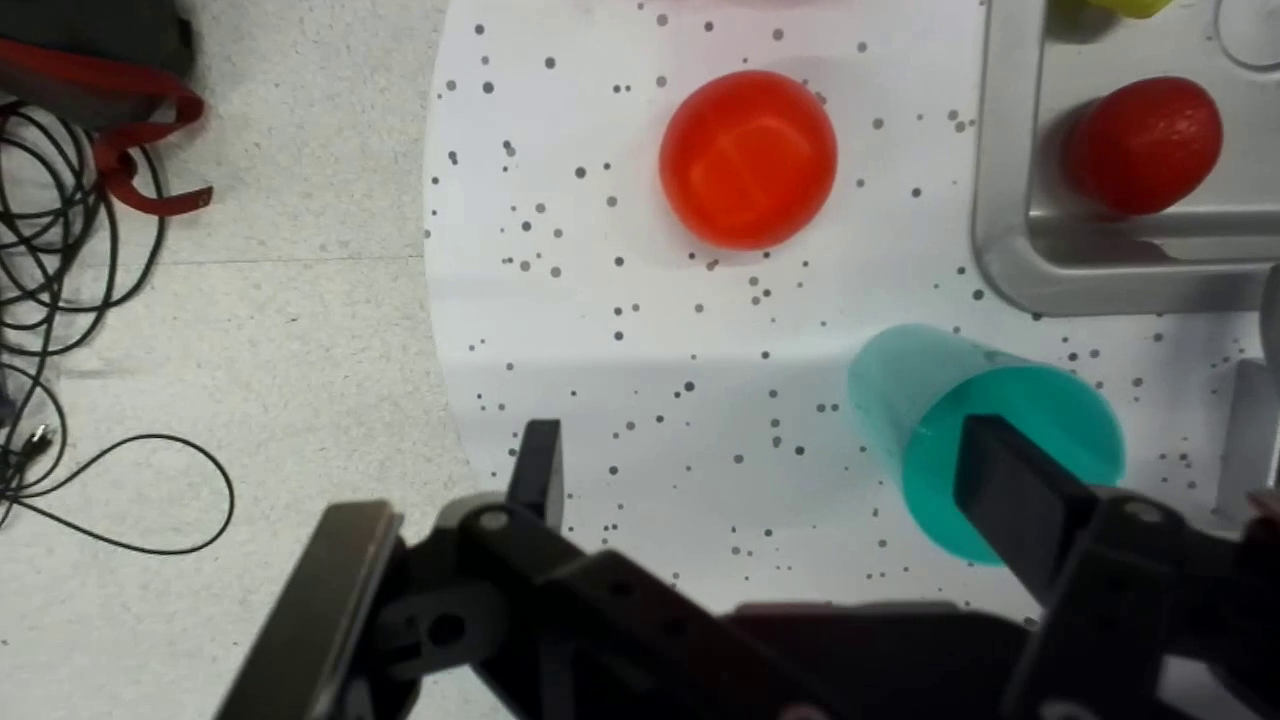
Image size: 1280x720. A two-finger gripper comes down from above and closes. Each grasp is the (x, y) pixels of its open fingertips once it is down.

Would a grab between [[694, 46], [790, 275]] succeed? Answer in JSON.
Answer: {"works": true}

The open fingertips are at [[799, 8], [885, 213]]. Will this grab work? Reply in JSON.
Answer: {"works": false, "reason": "slips"}

